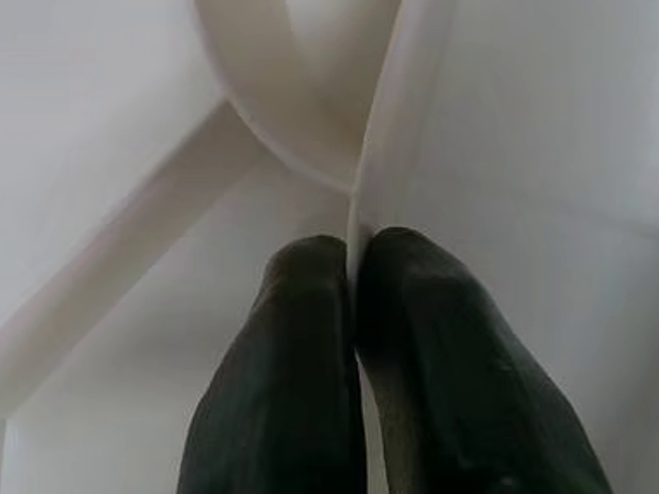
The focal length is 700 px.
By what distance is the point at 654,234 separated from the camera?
0.109 meters

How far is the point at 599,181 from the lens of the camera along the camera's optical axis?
4.24 inches

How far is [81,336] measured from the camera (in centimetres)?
13.2

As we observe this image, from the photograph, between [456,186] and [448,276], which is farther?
[456,186]

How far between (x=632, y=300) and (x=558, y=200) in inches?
0.74

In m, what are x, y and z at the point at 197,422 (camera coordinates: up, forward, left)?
(-0.017, 0.069, 0.013)

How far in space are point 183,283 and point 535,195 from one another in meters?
0.062

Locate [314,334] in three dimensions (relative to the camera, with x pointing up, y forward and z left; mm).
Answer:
(-9, 70, 2)

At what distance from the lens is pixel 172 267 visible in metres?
0.126

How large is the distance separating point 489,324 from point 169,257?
71 mm

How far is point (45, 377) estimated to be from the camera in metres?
0.135

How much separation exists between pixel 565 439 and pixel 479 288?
19mm

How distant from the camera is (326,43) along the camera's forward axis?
0.114m

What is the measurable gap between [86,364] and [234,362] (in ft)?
0.247

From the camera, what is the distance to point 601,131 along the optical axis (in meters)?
0.106

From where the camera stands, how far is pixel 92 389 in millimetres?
136

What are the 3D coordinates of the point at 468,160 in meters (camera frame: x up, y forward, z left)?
(0.013, 0.108, -0.021)

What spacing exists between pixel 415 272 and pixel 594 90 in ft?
0.159

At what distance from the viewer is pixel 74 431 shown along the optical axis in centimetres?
14.0
